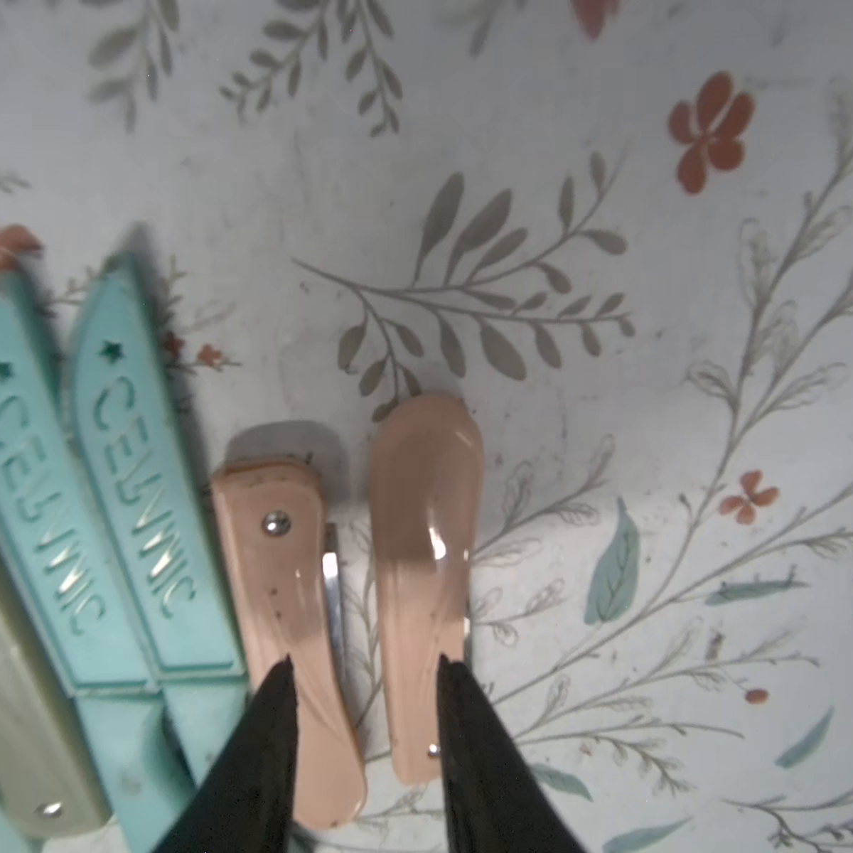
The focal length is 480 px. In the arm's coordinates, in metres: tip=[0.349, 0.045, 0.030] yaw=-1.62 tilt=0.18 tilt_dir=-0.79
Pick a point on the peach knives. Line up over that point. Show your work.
Peach knives: pixel (276, 576)
Going straight down, the gripper lands at: (366, 610)
Error right in the picture: about -0.020 m
Error up in the picture: about 0.018 m
Picture right, in the arm's axes = (cos(yaw), sin(yaw)) = (cos(-1.62), sin(-1.62)) = (-0.049, -0.999)
Picture up, in the arm's axes = (-sin(yaw), cos(yaw)) = (0.999, -0.049)
Move = error right * picture right + error up * picture up = -0.020 * (-0.049, -0.999) + 0.018 * (0.999, -0.049) = (0.019, 0.019) m
Target = tip + move = (0.349, 0.045) + (0.019, 0.019) = (0.368, 0.064) m
Distance to move = sqrt(0.019^2 + 0.019^2) = 0.027 m
Lined up already (within 0.02 m)? 0.027 >= 0.02, so no
